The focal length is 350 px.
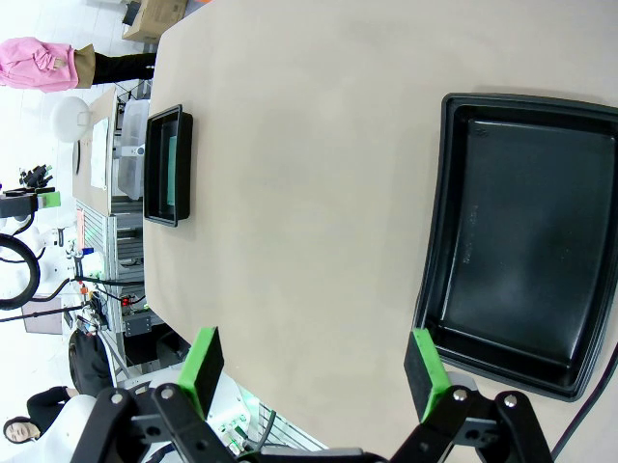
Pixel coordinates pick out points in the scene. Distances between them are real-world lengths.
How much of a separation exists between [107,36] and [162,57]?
2.847m

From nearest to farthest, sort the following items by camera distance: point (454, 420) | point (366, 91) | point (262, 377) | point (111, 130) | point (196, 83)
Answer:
point (454, 420)
point (366, 91)
point (262, 377)
point (196, 83)
point (111, 130)

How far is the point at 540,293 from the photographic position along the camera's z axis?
205mm

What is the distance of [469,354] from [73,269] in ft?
5.631

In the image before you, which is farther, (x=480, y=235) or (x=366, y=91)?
(x=366, y=91)

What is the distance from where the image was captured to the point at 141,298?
1.765 m

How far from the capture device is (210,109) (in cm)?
46.6

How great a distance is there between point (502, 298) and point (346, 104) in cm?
21.8

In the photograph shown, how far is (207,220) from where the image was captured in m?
0.490

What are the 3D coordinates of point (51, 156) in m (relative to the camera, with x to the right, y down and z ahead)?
(-2.191, -0.717, 2.304)

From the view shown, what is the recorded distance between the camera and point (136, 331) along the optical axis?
161.3 centimetres

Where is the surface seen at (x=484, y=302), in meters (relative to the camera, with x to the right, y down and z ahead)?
(0.133, 0.047, 0.235)

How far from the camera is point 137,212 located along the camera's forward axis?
1579 mm

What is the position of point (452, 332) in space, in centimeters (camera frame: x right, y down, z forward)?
(11.4, 7.3, 25.1)

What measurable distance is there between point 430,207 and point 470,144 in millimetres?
61

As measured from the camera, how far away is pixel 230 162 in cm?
44.0

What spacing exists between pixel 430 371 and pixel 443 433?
0.029m

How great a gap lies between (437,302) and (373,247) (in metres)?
0.080

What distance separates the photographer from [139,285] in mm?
1730

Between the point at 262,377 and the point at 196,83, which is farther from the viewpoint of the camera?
the point at 196,83

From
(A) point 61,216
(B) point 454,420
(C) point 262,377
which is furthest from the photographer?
(A) point 61,216

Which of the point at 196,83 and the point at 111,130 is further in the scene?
the point at 111,130

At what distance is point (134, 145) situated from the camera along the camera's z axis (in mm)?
1605
